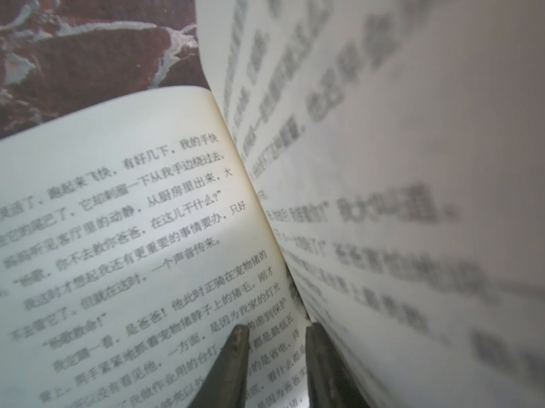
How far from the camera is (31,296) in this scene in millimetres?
75

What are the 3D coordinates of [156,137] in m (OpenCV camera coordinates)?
(-0.047, -0.025, 0.093)

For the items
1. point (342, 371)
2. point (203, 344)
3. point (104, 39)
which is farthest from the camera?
point (104, 39)

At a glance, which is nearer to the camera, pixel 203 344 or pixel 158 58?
pixel 203 344

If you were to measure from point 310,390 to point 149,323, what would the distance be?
6.0cm

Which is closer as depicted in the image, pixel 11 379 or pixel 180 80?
pixel 11 379

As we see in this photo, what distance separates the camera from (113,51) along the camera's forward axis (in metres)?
0.115

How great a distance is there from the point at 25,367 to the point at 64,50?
124 millimetres

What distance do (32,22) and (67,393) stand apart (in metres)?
0.147

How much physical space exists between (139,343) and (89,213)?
47mm

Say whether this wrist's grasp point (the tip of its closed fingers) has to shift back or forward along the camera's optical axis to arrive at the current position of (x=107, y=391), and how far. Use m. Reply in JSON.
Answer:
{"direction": "back", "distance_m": 0.017}

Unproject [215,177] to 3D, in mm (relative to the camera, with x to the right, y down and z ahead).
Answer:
(-24, -11, 97)

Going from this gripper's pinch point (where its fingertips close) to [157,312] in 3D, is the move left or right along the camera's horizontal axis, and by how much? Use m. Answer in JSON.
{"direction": "left", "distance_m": 0.044}

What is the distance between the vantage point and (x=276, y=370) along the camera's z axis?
0.096 m

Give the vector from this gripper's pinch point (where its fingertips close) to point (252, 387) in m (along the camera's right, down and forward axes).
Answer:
(-0.010, 0.019, -0.003)

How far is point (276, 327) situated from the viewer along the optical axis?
99 mm

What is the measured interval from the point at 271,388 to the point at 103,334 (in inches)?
2.62

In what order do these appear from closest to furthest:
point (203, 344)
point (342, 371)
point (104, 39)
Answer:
point (342, 371), point (203, 344), point (104, 39)

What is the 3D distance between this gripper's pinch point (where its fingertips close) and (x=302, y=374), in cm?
2.4

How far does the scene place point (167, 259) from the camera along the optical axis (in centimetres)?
8.8

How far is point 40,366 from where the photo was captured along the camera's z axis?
0.242 feet

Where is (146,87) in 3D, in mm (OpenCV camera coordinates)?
(-64, -56, 118)

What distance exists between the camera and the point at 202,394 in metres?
0.061

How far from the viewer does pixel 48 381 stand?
0.074m

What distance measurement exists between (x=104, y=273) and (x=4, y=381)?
3.9cm

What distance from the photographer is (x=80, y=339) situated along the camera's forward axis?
77 millimetres

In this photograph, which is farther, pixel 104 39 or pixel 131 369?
pixel 104 39
